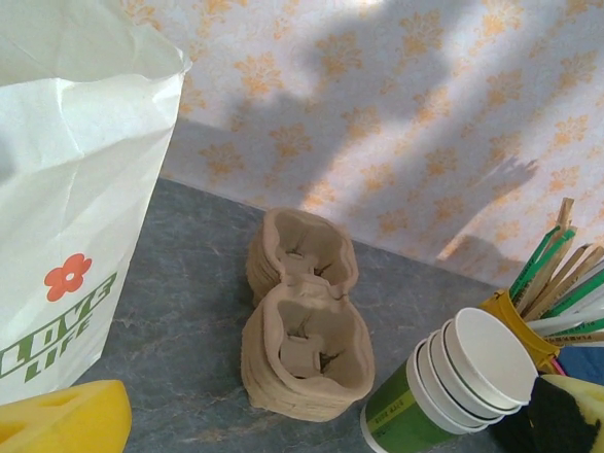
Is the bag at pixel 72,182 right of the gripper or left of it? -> left
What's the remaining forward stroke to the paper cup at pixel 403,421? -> 18.8 cm
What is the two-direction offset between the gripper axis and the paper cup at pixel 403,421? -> 6.7 cm right and 22.4 cm down
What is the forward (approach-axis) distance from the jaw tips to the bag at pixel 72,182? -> 7.7 cm
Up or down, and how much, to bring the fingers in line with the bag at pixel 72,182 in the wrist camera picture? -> 2.8 cm up
